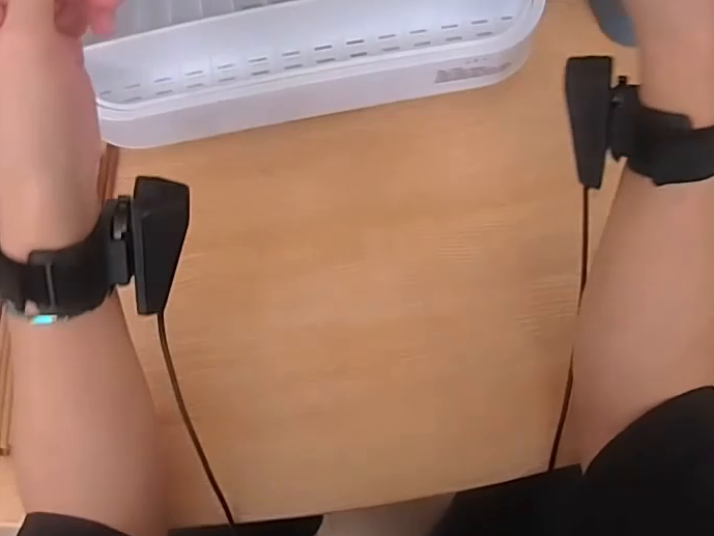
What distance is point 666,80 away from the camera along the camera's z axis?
0.868 ft

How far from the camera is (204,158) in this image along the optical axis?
1.541 ft

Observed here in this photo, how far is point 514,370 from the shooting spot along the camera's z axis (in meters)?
0.414

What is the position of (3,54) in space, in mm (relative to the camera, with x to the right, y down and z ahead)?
(-136, -81, 211)

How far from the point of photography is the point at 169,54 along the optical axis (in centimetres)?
44.3

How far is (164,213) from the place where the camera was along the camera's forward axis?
29.5 centimetres

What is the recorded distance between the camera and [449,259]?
43.6 centimetres

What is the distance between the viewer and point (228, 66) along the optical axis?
44.5 centimetres

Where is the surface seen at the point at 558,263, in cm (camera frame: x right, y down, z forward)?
(14.2, -0.1, 43.5)

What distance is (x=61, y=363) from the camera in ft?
0.962

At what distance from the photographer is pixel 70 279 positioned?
0.872 ft
